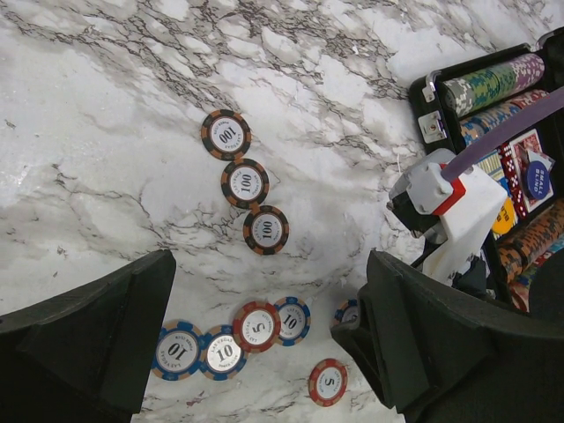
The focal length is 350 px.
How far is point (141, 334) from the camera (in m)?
0.115
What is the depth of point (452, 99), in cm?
33.2
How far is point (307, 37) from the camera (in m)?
0.311
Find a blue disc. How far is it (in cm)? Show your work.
Location: (177, 360)
Edges: (172, 379), (187, 321)
Apparent size = sqrt((187 - 172)^2 + (379 - 321)^2) = 60 px
Real size ≈ 4.0 cm
Distance = focal length * real size / apparent size = 350 * 4.0 / 60 = 23.3 cm
